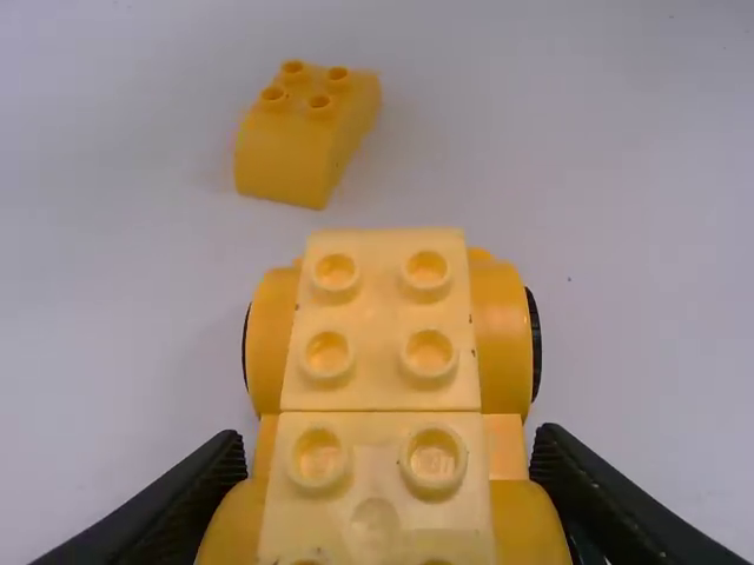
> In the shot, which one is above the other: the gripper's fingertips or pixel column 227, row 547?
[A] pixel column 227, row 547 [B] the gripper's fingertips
[B] the gripper's fingertips
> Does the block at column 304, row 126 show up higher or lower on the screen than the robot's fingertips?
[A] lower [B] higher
[B] higher
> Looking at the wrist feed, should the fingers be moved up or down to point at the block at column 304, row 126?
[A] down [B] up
[B] up
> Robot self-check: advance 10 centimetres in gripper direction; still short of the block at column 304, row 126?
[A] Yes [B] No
[B] No
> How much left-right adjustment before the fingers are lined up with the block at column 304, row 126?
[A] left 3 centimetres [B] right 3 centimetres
[A] left 3 centimetres
